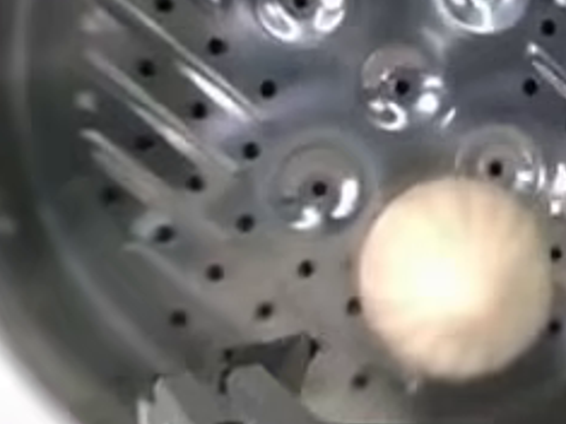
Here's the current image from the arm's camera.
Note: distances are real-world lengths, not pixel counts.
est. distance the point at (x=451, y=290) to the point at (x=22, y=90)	16 centimetres
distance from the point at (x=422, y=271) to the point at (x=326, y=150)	6 centimetres
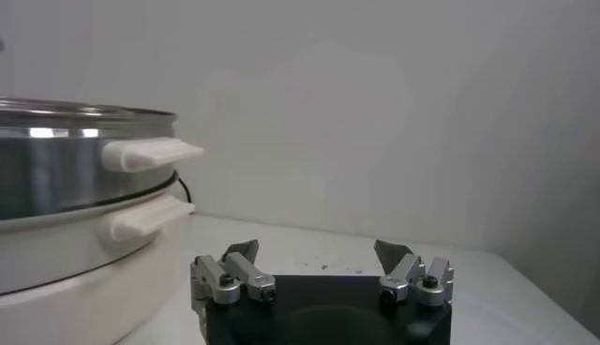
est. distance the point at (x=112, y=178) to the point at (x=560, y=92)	68 centimetres
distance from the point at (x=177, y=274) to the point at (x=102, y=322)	16 centimetres
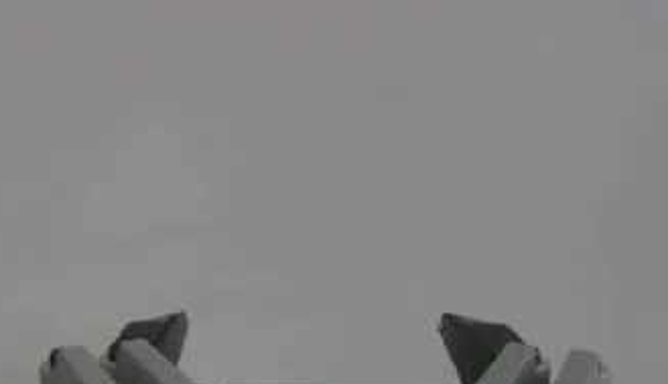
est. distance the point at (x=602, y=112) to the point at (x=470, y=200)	7 centimetres
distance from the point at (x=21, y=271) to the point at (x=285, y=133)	28 centimetres
